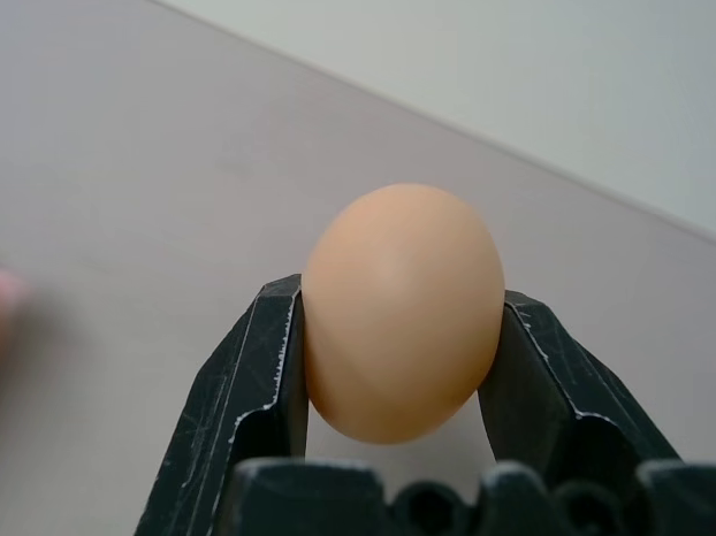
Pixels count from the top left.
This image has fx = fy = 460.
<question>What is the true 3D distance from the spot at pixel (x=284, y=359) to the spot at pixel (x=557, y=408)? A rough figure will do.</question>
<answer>38 mm or so.</answer>
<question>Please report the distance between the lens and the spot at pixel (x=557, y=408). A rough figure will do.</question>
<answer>Around 62 mm.</answer>
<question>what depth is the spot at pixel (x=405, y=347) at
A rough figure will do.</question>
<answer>70 mm.</answer>
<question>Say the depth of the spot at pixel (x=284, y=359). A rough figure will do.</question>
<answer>Roughly 64 mm from the viewpoint.</answer>
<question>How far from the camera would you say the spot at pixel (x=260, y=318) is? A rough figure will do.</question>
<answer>Estimated at 72 mm.</answer>
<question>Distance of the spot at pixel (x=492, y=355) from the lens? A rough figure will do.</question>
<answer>Approximately 76 mm.</answer>
